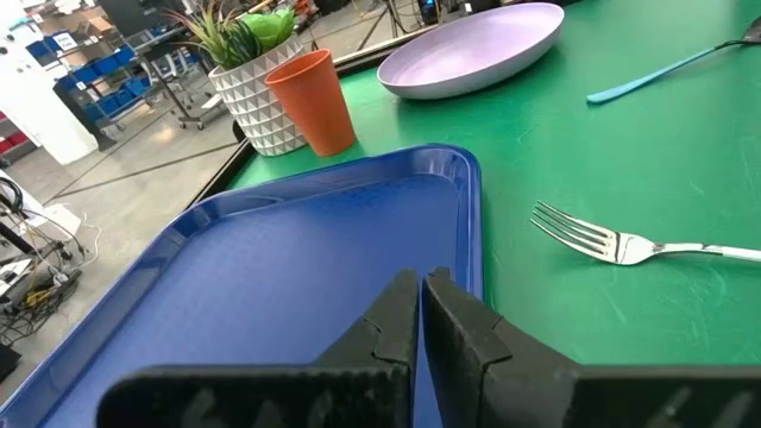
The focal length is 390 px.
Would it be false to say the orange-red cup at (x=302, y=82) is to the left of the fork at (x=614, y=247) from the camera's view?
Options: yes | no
no
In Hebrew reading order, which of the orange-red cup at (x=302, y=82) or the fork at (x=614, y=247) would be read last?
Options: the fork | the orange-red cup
the orange-red cup
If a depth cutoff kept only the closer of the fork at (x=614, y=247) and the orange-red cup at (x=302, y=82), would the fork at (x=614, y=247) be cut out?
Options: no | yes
no
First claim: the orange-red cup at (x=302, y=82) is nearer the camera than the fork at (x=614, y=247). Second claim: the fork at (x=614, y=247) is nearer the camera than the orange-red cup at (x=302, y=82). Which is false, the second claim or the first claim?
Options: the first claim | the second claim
the first claim
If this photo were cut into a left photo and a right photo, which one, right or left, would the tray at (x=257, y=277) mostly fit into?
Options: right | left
left
